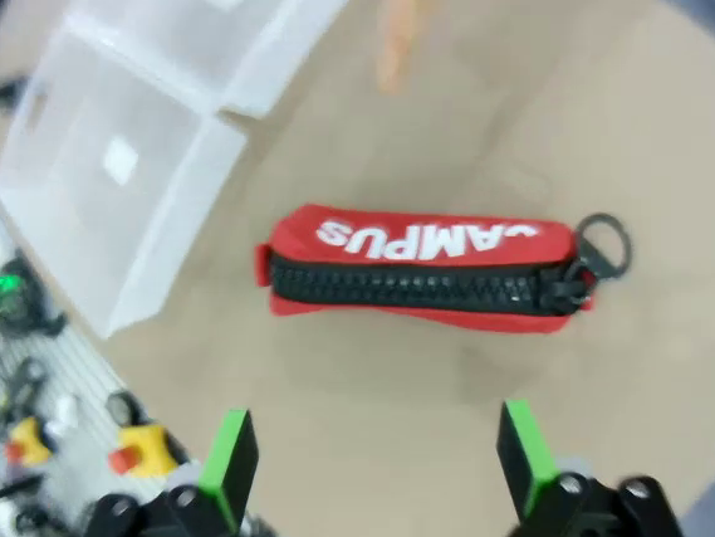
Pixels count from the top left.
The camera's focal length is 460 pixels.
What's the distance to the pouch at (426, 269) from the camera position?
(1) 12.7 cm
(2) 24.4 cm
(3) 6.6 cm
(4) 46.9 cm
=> (2)
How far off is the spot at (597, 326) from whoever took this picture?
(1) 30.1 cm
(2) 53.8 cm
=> (1)
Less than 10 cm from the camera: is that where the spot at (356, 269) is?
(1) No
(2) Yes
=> (1)
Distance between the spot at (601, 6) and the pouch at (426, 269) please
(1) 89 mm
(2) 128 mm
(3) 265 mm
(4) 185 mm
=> (3)
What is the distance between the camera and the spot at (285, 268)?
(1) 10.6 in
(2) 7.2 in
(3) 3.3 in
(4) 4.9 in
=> (1)
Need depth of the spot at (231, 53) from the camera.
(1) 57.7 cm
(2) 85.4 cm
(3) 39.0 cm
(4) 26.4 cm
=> (3)
